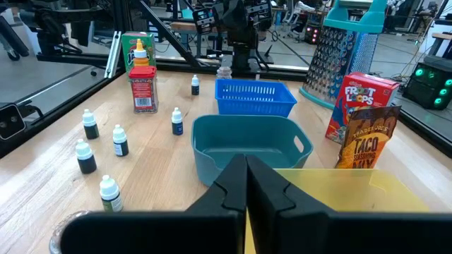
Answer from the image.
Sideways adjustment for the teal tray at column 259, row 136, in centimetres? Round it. 4cm to the right, more or less.
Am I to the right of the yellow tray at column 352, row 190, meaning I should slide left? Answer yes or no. no
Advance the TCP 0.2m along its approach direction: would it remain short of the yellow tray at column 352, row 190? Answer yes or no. no
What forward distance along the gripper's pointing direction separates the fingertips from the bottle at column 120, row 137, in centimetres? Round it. Approx. 20cm.
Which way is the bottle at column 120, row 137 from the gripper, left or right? From what I can see, left.
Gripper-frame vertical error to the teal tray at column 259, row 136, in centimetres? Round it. You'd move 9cm down.
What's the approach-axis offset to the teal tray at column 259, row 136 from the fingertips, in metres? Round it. That'd be 0.24m.
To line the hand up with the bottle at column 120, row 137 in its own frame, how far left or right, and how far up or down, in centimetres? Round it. Go 16cm to the left and 8cm down.
